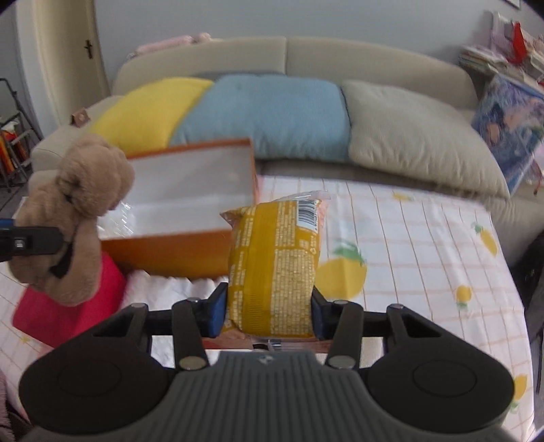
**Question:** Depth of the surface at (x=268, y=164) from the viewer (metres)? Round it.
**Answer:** Approximately 0.56 m.

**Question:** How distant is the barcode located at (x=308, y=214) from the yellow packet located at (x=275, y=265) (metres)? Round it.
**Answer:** Approximately 0.04 m.

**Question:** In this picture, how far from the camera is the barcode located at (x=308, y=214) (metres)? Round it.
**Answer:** Approximately 0.14 m.

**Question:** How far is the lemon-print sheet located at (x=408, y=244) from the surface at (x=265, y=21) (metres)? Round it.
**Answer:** Approximately 1.24 m.

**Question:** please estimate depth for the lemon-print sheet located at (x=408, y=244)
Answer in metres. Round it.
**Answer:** Approximately 0.37 m.

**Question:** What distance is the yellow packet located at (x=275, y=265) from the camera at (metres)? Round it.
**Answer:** Approximately 0.13 m.

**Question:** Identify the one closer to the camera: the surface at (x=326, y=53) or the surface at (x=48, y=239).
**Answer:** The surface at (x=48, y=239).

